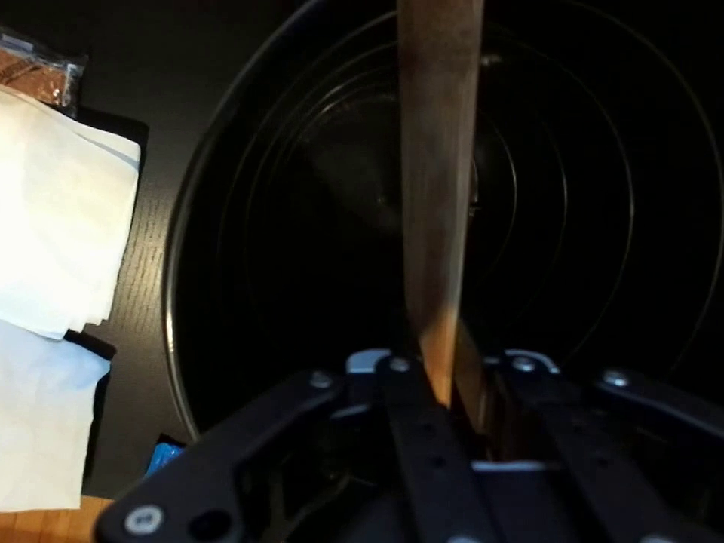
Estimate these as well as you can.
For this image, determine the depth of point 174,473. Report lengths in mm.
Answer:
91mm
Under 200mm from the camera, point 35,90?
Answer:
No
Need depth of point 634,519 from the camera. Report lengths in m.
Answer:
0.075m
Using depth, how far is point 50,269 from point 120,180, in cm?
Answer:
9.6cm
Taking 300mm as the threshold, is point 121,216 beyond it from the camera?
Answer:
Yes
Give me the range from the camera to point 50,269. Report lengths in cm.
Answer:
43.5cm
